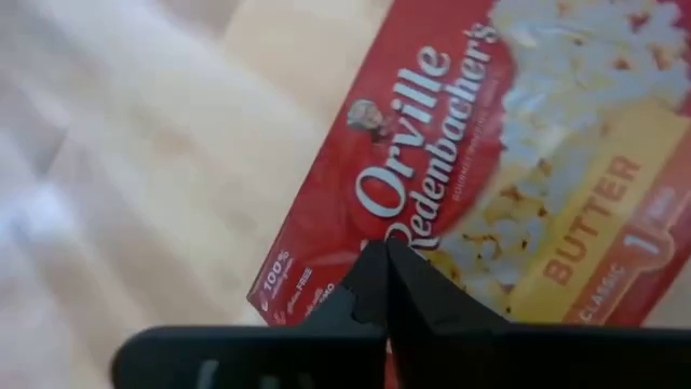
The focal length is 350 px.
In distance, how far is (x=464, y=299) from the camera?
0.068 m

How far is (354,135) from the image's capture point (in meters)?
0.104

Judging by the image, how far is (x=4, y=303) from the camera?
0.184m

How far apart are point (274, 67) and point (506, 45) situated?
0.084m

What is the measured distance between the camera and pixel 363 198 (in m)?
0.101

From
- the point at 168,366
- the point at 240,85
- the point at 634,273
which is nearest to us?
the point at 168,366

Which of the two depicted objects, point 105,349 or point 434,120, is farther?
point 105,349

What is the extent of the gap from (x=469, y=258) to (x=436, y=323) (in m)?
0.035

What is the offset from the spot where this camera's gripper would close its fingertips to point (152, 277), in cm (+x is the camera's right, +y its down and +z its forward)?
(-9.5, 1.7, 4.2)

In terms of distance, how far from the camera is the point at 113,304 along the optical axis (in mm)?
157

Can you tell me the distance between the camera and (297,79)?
13.2 cm

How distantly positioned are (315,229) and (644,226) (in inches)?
3.25

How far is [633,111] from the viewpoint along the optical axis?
8.1 centimetres

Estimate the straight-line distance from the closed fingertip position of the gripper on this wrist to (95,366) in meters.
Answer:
0.147

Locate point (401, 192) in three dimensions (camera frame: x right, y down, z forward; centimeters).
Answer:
(1.5, -0.1, 9.8)

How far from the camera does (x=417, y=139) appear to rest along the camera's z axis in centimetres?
9.7

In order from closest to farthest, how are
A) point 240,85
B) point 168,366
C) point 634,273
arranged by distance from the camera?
point 168,366
point 634,273
point 240,85

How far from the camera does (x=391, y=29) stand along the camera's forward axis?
10.4 cm

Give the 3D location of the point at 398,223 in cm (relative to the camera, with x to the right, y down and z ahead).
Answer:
(1.4, 0.8, 9.7)

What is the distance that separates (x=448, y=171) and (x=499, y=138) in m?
0.015

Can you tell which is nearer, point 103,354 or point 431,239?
point 431,239

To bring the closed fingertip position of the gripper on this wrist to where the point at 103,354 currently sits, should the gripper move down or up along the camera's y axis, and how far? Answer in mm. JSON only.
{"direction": "down", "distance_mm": 54}

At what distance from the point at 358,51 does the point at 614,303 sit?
0.347ft

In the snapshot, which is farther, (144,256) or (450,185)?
(144,256)

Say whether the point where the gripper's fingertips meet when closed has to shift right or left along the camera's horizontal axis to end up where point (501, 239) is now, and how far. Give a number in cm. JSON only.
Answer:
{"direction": "right", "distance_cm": 2.9}

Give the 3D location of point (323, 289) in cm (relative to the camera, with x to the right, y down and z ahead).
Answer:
(-0.7, 2.7, 10.2)

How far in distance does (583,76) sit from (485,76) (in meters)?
0.023
